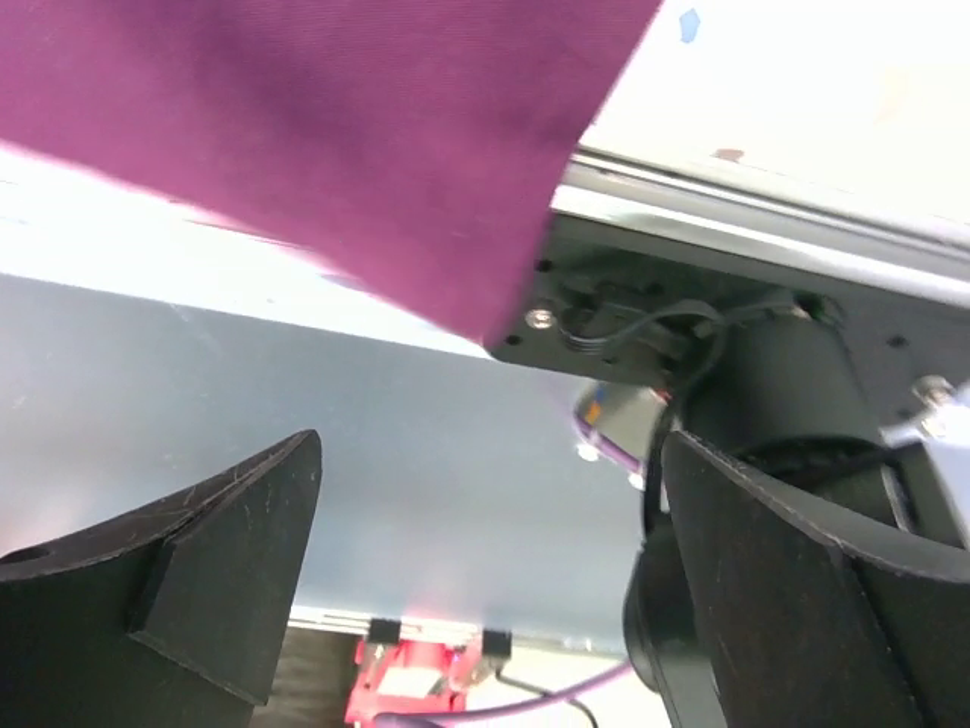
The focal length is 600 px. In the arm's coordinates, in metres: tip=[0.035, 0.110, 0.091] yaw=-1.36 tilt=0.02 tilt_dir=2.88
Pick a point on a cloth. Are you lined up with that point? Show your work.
Cloth: at (396, 137)
Going straight down, the gripper lands at: (495, 232)
Gap right in the picture ≈ -0.029 m
Gap up in the picture ≈ 0.035 m
Picture right, in the arm's axes = (cos(yaw), sin(yaw)) = (cos(-1.36), sin(-1.36)) = (0.209, -0.978)
Picture up, in the arm's axes = (-sin(yaw), cos(yaw)) = (0.978, 0.209)
Move = gap right × picture right + gap up × picture up = -0.029 × (0.209, -0.978) + 0.035 × (0.978, 0.209) = (0.028, 0.036) m
Goal = tip + move = (0.035, 0.110) + (0.028, 0.036) = (0.063, 0.146) m
Length of the move = √(0.028² + 0.036²) = 0.046 m
Lined up (within 0.02 m)? 0.046 ≥ 0.02, so no
